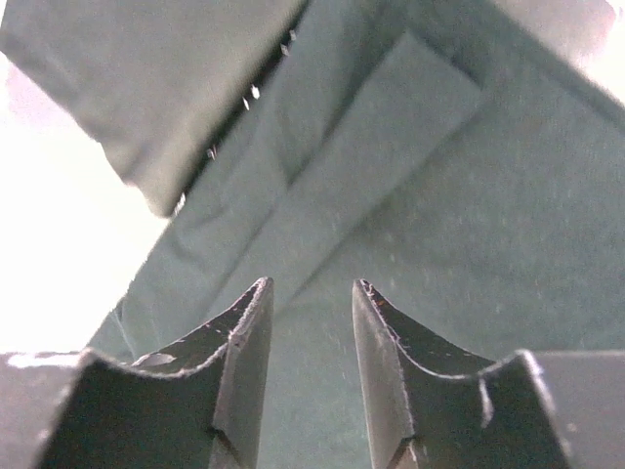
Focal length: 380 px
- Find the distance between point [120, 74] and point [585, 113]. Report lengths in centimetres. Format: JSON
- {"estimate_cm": 27.7}
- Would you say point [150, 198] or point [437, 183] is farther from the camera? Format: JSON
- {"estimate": "point [150, 198]"}
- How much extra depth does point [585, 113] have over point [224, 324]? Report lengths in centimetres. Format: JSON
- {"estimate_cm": 7.8}
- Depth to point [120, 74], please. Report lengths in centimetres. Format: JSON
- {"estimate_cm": 25.8}
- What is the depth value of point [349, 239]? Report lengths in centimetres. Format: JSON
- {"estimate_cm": 25.2}
